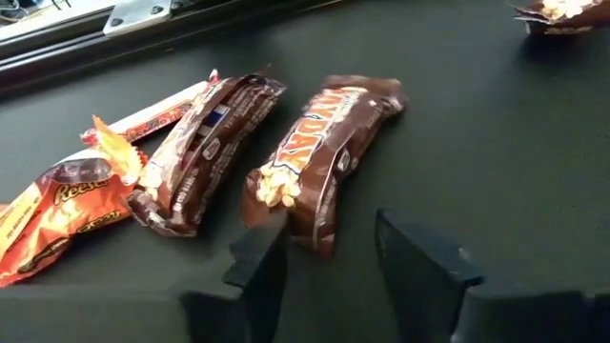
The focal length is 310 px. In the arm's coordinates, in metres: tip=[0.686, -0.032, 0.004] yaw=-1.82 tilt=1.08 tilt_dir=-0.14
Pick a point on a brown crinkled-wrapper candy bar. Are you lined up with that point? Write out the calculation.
Brown crinkled-wrapper candy bar: at (319, 153)
Spot straight below the gripper: (336, 228)
Error right in the picture ≈ -0.002 m
Error up in the picture ≈ 0.018 m
Picture right, in the arm's axes = (cos(yaw), sin(yaw)) = (cos(-1.82), sin(-1.82)) = (-0.247, -0.969)
Picture up, in the arm's axes = (-sin(yaw), cos(yaw)) = (0.969, -0.247)
Move = error right × picture right + error up × picture up = -0.002 × (-0.247, -0.969) + 0.018 × (0.969, -0.247) = (0.018, -0.003) m
Goal = tip + move = (0.686, -0.032) + (0.018, -0.003) = (0.704, -0.035) m
Distance to move = √(0.018² + (-0.003)²) = 0.018 m
Lined up (within 0.02 m)? 0.018 < 0.02, so yes
